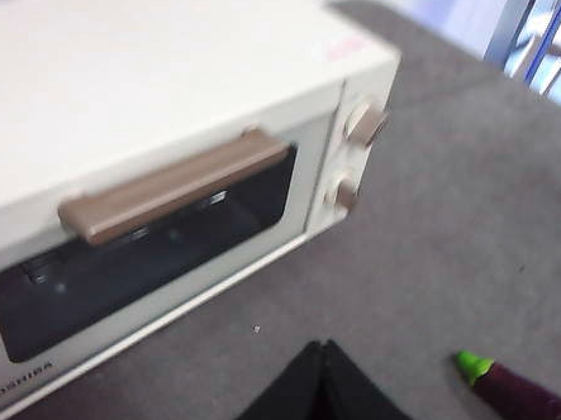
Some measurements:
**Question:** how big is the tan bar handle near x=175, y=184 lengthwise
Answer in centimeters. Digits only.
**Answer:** 13.5

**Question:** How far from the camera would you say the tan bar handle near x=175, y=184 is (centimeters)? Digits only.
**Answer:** 30.9

